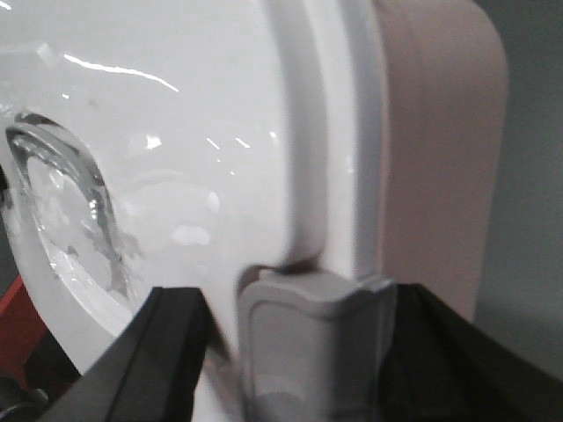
Depth of pixel (306, 239) from the viewer? Measure in centimeters. Digits only. Answer: 8.4
Compute the depth of pixel (471, 287) in camera coordinates. Measure in centimeters. Digits only. Answer: 12.4
What's the depth to pixel (50, 50)? Measure in centimeters. Digits only. Answer: 13.1
Estimate the distance between the camera and pixel (232, 405). Measure in centimeters. Digits only. Answer: 11.8
Which lies at a shorter distance from the camera: pixel (39, 40) or pixel (100, 55)? Answer: pixel (100, 55)
